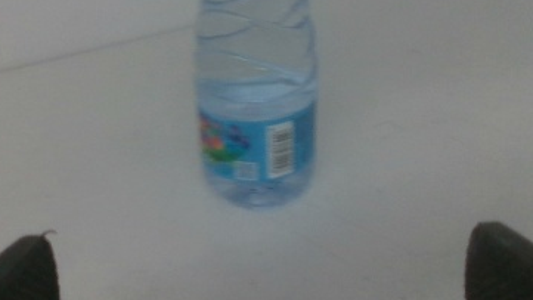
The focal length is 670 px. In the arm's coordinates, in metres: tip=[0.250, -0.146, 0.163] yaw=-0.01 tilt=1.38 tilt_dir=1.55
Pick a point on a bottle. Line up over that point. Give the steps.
Bottle: at (257, 64)
Going straight down, the gripper lands: below the picture
Error right in the picture ~ 0.008 m
Error up in the picture ~ 0.199 m
Picture right, in the arm's axes = (cos(yaw), sin(yaw)) = (cos(-0.01), sin(-0.01)) = (1.000, -0.010)
Picture up, in the arm's axes = (-sin(yaw), cos(yaw)) = (0.010, 1.000)
Move = error right * picture right + error up * picture up = 0.008 * (1.000, -0.010) + 0.199 * (0.010, 1.000) = (0.010, 0.199) m
Goal = tip + move = (0.250, -0.146) + (0.010, 0.199) = (0.260, 0.053) m
Length of the move = sqrt(0.010**2 + 0.199**2) = 0.199 m
Lined up to begin with (within 0.02 m)? 0.199 >= 0.02, so no
